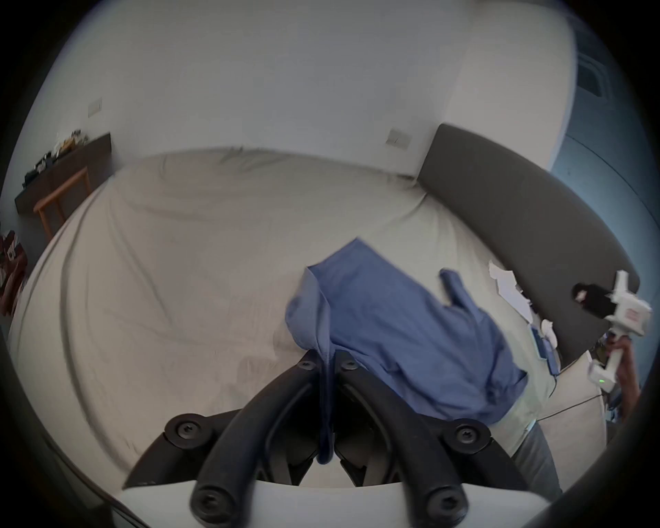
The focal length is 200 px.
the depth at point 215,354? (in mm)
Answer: 233 millimetres
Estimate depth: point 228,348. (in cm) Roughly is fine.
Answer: 25 centimetres
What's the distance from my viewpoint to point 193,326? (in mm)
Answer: 251 millimetres
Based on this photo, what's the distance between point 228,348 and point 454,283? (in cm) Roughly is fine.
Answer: 54 centimetres
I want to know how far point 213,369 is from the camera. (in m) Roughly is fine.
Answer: 0.22 metres
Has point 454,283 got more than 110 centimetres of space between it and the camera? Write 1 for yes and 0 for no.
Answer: 0
